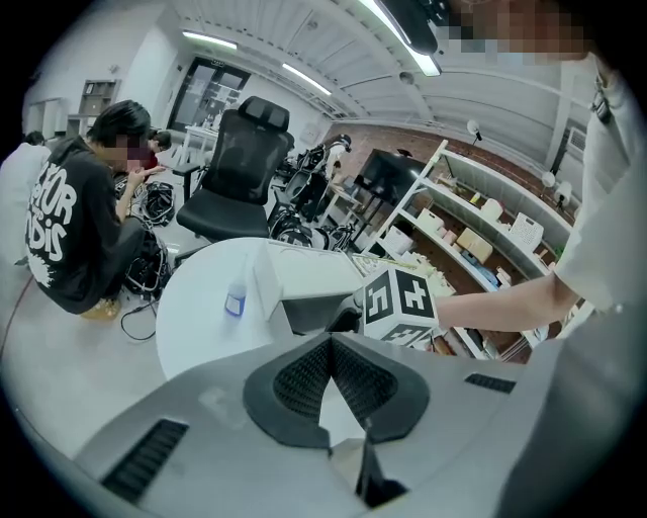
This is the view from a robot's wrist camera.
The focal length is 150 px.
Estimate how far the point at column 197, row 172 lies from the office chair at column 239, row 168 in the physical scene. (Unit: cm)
About 112.6 centimeters.

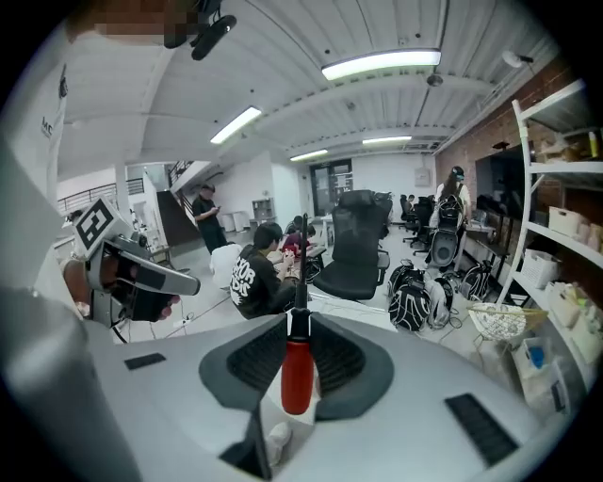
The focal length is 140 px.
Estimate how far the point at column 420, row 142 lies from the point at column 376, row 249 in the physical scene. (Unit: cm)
About 413.3 centimeters.

